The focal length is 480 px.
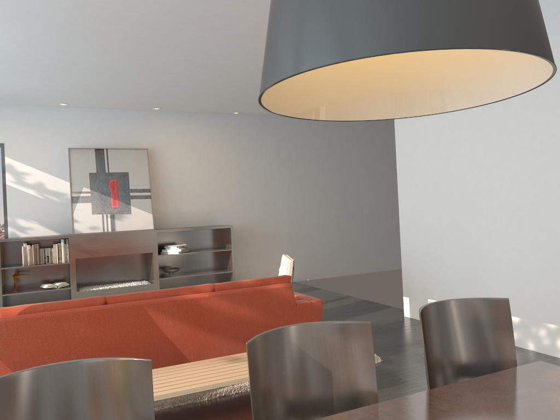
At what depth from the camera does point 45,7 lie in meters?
4.02

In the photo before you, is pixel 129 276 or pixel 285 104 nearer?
pixel 285 104

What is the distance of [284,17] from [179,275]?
23.9 ft

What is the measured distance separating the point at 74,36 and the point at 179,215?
13.3 feet

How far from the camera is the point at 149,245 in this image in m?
7.43

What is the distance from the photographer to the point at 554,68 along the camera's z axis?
2.76ft

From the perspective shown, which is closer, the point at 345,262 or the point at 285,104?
the point at 285,104

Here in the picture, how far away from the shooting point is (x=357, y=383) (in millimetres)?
1719

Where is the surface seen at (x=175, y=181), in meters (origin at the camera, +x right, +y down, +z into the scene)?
(-1.80, -0.42, 8.31)

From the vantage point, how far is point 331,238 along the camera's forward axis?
961 centimetres

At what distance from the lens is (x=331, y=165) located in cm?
965

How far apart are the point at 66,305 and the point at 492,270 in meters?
3.81

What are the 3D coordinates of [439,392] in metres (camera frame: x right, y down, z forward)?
(0.56, 0.66, 1.70)

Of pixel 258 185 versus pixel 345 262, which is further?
pixel 345 262

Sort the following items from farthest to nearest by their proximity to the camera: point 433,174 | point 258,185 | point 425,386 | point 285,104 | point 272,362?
1. point 258,185
2. point 433,174
3. point 425,386
4. point 272,362
5. point 285,104

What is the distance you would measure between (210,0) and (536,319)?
3964 millimetres

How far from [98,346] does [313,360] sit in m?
2.03

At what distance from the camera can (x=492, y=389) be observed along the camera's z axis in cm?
171

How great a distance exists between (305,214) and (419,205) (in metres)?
3.89

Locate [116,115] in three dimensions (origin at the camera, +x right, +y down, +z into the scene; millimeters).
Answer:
(-2670, -1483, 7932)

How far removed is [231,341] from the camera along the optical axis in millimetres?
3647

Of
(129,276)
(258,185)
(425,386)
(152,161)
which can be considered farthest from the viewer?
(258,185)

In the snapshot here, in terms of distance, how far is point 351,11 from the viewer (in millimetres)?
752
